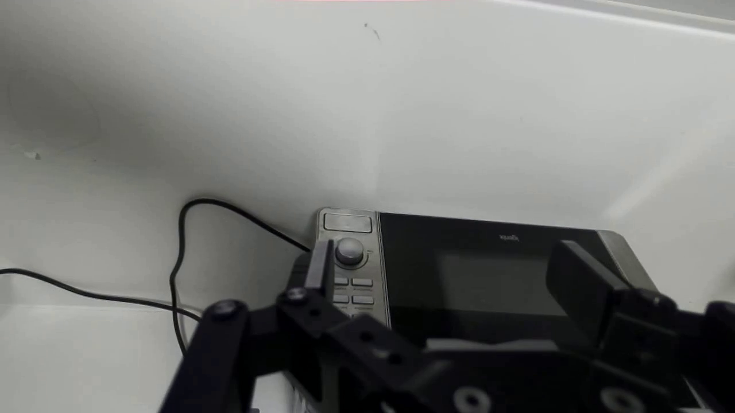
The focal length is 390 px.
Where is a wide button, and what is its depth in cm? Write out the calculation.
Pixel: (348, 222)
Endpoints: (323, 220), (372, 224)
Size in pixels = √((372 - 323)² + (224 - 220)²) = 49 px
Actual size ≈ 6.1 cm
Distance from the camera = focal length · actual size / size in pixels = 390 · 6.1 / 49 = 48.6 cm
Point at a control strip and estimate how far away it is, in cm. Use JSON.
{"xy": [376, 264], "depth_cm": 45.3}
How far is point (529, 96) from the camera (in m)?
0.414
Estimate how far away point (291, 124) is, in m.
0.425
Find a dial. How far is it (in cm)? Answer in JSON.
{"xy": [349, 250], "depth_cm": 44.6}
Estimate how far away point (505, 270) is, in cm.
48.5
